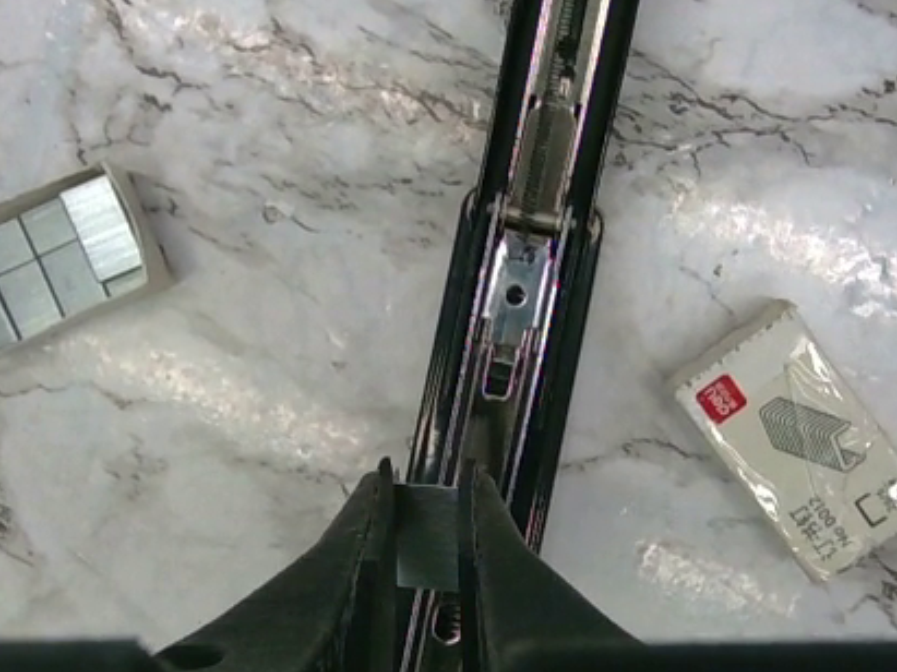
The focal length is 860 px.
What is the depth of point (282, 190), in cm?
19.9
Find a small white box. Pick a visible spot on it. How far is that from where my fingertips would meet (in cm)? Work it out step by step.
Where the fingertips would meet: pixel (431, 497), depth ≈ 14.9 cm
Small white box: pixel (762, 396), depth ≈ 18.0 cm
Forward = object depth - fingertip depth = 18.0 - 14.9 = 3.1 cm
Right of the fingertips ≈ 6.8 cm
Down from the fingertips ≈ -1.7 cm
Straight-line distance = √(forward² + right² + down²) = √(3.1² + 6.8² + (-1.7)²) = 7.7 cm
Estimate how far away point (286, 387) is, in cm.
20.7
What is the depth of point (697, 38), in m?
0.185
